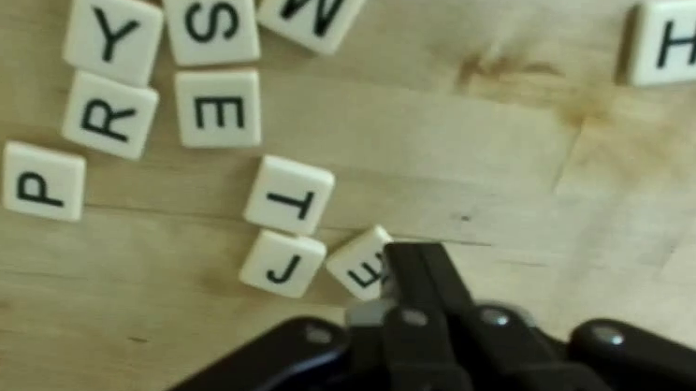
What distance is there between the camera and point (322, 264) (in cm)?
19.0

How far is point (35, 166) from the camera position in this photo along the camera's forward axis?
0.521 ft

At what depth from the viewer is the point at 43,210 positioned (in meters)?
0.166

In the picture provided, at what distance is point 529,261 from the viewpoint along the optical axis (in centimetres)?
19.7

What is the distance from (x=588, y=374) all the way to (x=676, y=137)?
0.316 feet

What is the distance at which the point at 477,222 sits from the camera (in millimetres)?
187

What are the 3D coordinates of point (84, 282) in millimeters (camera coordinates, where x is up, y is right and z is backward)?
(-24, -74, -185)

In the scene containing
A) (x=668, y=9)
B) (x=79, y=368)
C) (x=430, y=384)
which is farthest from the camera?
(x=79, y=368)

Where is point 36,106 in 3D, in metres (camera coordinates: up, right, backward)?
(0.021, -0.073, -0.155)

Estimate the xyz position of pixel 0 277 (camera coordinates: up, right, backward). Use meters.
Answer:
(-0.023, -0.096, -0.182)

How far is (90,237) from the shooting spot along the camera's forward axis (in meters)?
0.177

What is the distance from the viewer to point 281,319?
0.657 feet

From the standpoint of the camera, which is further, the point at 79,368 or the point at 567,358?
the point at 79,368

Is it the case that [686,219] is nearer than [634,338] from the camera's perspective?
No

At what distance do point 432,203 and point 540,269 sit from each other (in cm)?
4.1

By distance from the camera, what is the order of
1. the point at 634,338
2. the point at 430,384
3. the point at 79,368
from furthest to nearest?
1. the point at 79,368
2. the point at 634,338
3. the point at 430,384

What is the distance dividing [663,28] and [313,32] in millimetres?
76

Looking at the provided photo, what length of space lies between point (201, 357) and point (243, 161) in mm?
72

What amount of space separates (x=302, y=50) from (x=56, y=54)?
0.055 metres

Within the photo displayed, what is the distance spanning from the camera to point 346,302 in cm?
20.0

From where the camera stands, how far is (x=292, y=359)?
11.1 cm

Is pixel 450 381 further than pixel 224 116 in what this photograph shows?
No

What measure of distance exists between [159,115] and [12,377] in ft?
0.347
